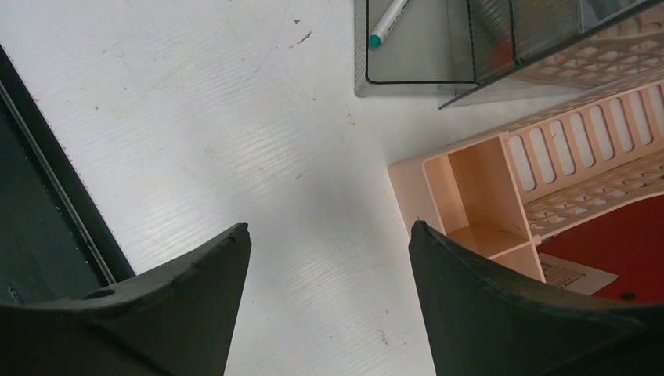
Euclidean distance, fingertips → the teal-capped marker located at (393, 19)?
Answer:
23.7 centimeters
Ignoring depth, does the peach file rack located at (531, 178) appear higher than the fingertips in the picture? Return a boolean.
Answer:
true
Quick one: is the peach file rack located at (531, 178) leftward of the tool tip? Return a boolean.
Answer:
false
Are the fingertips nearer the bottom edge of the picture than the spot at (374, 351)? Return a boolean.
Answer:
false
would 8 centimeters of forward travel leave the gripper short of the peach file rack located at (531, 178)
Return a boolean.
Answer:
true
